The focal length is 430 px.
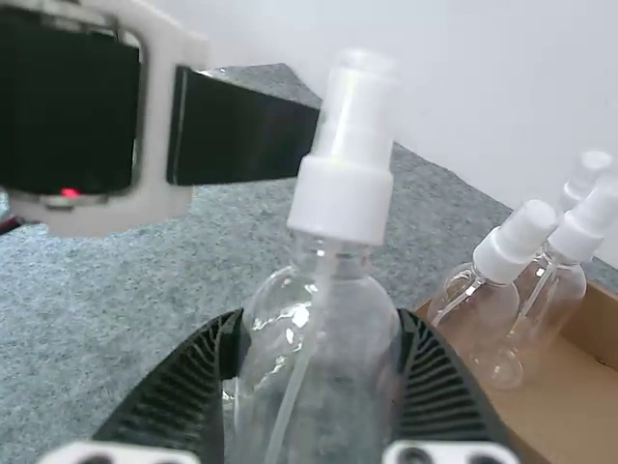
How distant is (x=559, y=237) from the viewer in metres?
0.232

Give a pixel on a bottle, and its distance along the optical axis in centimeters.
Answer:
(320, 325), 10.6 centimeters

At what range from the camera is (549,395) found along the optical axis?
0.281 meters

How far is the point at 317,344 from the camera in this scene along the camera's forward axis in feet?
0.347

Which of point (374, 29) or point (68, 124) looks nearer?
point (68, 124)

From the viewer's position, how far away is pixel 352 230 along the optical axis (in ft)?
0.325

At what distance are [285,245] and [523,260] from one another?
0.190m

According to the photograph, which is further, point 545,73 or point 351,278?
point 545,73

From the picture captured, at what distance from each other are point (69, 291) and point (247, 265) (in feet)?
0.386

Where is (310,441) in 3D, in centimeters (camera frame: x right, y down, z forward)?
(-0.2, 5.3, 11.2)

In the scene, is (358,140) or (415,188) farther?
(415,188)

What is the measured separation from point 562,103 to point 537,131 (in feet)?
0.113

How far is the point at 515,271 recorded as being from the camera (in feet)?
0.711

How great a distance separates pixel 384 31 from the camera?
1.723 ft

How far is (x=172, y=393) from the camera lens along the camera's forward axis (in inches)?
3.53

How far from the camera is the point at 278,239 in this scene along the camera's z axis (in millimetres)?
357

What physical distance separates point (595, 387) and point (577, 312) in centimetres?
5.4

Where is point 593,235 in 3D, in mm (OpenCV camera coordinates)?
(140, 1, 221)
